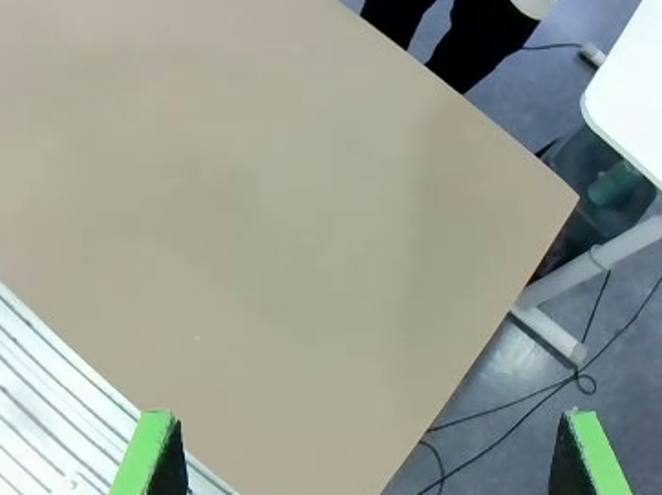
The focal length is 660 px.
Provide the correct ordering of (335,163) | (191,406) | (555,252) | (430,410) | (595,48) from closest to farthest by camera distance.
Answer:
(191,406) → (430,410) → (335,163) → (555,252) → (595,48)

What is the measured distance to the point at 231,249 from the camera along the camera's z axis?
30.52 inches

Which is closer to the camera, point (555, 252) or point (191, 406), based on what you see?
point (191, 406)

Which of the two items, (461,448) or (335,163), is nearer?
(335,163)

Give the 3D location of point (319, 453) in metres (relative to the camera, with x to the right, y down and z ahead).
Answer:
(-0.014, 0.231, 0.719)

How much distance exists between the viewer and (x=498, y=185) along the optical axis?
878 mm

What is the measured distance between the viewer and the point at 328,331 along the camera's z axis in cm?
76.7

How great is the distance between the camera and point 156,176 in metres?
0.785

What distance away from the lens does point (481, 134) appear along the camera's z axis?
900 mm

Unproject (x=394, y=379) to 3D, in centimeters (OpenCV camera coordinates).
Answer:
(7.3, 15.4, 76.3)

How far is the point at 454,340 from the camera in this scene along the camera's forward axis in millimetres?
794

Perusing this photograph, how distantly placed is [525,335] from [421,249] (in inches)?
43.00

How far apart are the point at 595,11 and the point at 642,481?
1687mm

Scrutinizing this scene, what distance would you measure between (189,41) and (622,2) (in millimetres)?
2121

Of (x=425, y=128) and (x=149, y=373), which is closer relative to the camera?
(x=149, y=373)

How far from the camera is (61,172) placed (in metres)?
0.762

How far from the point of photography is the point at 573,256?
62.50 inches

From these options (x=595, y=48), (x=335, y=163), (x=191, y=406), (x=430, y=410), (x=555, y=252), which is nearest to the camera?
(x=191, y=406)

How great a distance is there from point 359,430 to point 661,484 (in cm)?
146.6

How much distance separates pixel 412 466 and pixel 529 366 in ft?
1.439

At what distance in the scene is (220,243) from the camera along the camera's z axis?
77.5cm

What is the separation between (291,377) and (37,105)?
469 mm

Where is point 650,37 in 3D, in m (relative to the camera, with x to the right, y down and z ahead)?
(0.572, -0.381, 1.059)
